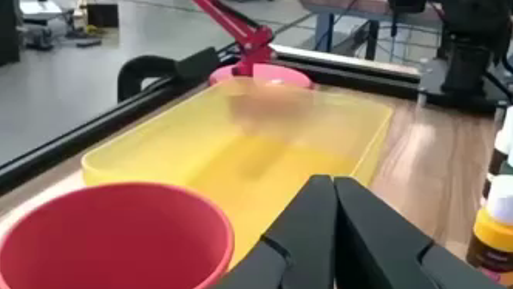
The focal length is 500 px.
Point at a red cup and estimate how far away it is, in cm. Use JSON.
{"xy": [124, 241], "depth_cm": 23.3}
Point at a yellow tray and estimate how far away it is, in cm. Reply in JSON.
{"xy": [238, 146], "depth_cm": 54.3}
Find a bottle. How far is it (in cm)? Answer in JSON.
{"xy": [502, 226], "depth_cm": 30.5}
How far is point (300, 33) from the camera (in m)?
4.29
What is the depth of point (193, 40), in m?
3.95
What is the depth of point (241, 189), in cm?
46.0
